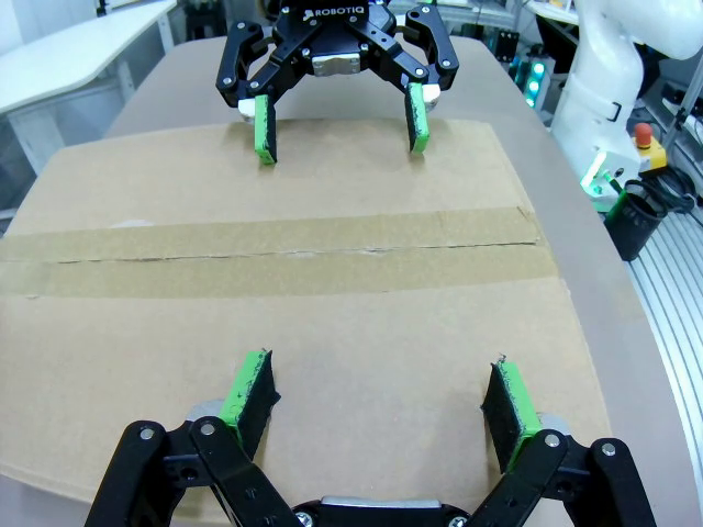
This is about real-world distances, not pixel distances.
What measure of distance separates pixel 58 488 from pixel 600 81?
0.67m

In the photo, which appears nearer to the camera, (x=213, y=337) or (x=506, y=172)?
(x=213, y=337)

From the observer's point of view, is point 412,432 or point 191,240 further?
point 191,240

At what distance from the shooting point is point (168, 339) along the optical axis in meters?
0.17

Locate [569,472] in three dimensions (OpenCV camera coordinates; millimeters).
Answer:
(56, 50, 87)

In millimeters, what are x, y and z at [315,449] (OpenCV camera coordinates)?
(-16, 62, 139)

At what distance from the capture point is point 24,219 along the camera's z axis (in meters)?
0.21

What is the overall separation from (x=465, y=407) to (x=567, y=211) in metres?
0.28

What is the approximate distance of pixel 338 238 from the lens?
0.20 m

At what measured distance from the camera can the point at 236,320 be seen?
0.569 ft

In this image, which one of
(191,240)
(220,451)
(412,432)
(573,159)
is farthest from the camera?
(573,159)

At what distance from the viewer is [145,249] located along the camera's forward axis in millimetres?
198

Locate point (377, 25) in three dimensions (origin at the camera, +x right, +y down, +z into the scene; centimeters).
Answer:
(1.2, -17.6, 23.0)

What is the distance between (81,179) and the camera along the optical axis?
9.41 inches

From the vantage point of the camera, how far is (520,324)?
173 mm

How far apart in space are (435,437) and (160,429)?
3.85 inches

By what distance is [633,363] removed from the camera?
0.25 meters

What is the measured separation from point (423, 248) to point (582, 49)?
48.0 centimetres

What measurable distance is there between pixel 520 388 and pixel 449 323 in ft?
0.19

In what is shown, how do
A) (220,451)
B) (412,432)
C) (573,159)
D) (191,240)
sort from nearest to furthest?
1. (220,451)
2. (412,432)
3. (191,240)
4. (573,159)

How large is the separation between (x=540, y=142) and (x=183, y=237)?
1.303ft

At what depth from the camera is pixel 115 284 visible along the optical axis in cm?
18.4

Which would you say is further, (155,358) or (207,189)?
(207,189)
